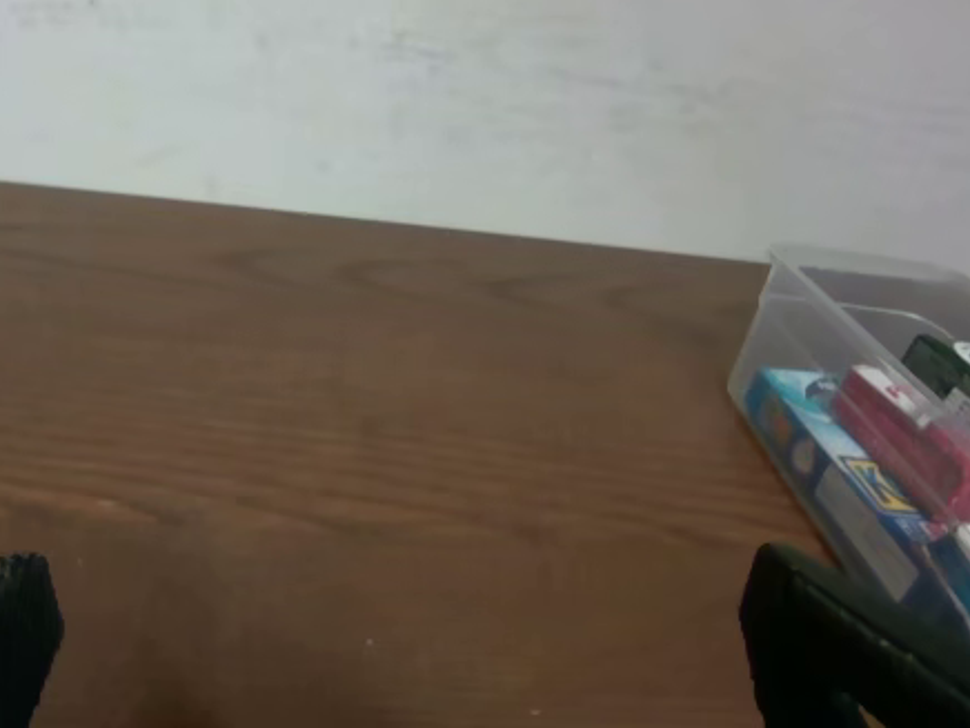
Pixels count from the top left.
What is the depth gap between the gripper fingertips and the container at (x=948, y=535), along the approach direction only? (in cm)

around 15.5cm

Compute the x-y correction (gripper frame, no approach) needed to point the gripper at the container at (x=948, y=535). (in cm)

right 23.1cm, then down 13.2cm

